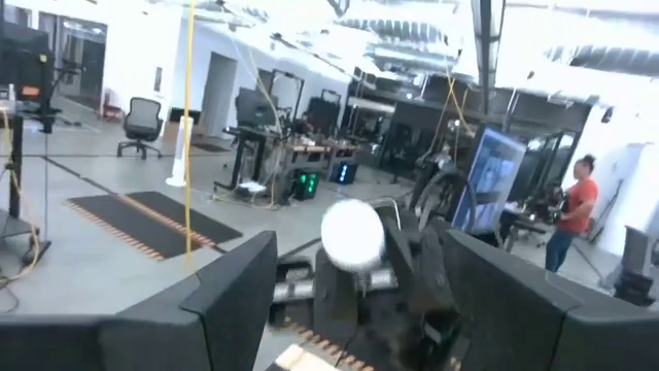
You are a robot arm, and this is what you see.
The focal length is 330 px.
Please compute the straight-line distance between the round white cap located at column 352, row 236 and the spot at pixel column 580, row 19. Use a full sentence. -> The round white cap located at column 352, row 236 and the spot at pixel column 580, row 19 are 4.40 metres apart.
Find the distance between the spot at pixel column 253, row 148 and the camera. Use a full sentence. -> The spot at pixel column 253, row 148 lies at roughly 4.76 metres from the camera.
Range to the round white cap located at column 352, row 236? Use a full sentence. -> The range from the camera to the round white cap located at column 352, row 236 is 0.14 metres.
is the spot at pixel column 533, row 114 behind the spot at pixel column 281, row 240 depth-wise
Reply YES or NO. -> YES.
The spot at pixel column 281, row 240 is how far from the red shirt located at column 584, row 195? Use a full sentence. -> The vector from the red shirt located at column 584, row 195 to the spot at pixel column 281, row 240 has a length of 3.55 metres.
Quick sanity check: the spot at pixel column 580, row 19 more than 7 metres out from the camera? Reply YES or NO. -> NO.
